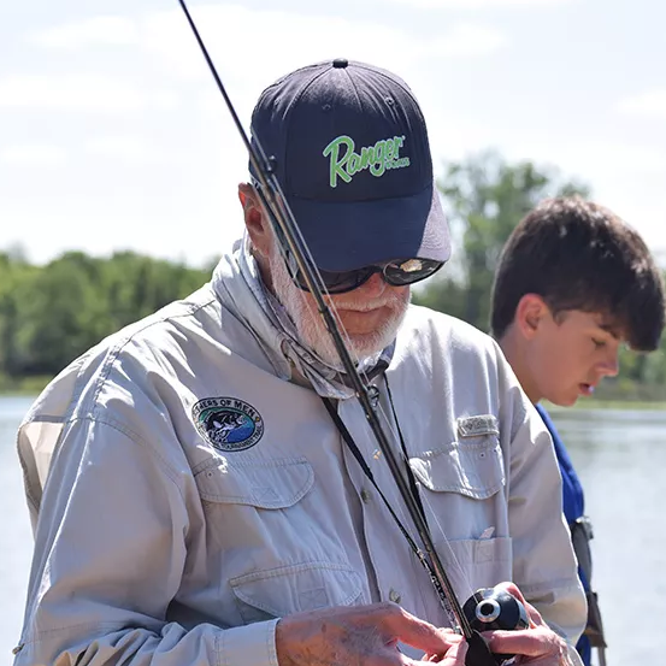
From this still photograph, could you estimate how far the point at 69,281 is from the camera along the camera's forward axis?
2664 inches

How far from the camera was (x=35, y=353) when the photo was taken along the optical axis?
199ft

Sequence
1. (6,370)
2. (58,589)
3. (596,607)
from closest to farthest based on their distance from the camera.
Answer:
(58,589) → (596,607) → (6,370)

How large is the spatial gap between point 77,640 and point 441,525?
2.32ft

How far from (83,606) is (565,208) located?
2111mm

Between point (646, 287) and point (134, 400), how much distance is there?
1949 mm

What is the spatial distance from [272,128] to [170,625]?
2.88ft

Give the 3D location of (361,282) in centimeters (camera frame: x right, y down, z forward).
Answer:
(5, -9, 253)

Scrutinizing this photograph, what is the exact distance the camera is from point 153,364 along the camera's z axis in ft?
8.14

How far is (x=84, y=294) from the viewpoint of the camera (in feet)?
217

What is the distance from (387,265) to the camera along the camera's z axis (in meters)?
2.53

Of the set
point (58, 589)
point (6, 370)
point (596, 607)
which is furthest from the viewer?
point (6, 370)

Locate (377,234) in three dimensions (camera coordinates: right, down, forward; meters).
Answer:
(0.08, -0.17, 2.51)

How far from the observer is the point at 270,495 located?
8.11ft

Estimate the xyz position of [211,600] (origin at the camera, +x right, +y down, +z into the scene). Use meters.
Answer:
(-0.20, 0.45, 2.42)

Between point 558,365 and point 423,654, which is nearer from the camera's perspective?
point 423,654

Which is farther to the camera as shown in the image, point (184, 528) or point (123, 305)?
point (123, 305)

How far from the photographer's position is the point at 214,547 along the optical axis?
8.02 ft

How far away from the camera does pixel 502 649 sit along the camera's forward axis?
7.92ft

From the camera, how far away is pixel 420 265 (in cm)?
255

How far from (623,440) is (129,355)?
111 ft

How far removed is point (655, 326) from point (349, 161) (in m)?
1.73
